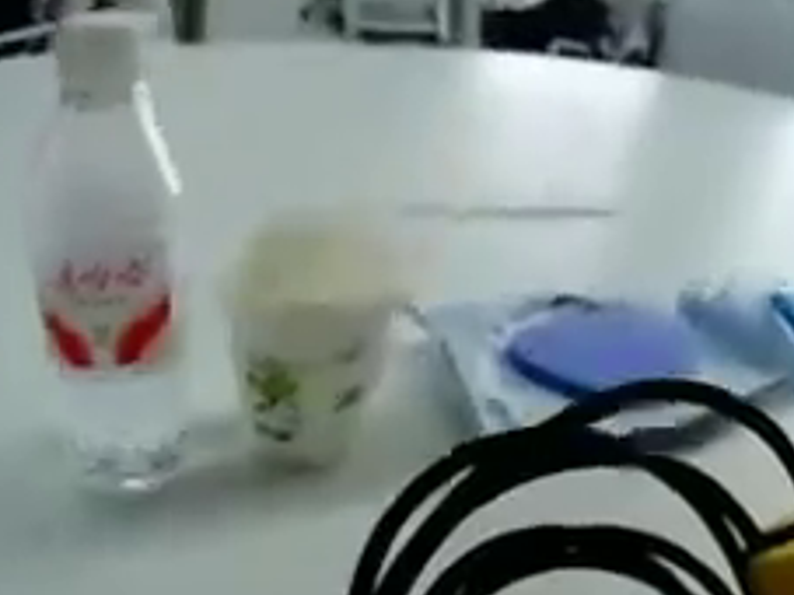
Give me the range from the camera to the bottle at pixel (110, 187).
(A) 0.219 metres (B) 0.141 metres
A
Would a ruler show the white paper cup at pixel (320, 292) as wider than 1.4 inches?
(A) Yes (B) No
A
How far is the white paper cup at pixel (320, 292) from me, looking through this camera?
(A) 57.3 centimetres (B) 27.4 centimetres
B
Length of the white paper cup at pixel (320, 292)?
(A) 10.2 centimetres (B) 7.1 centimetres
A
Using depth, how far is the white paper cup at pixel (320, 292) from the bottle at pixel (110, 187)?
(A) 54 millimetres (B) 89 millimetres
B
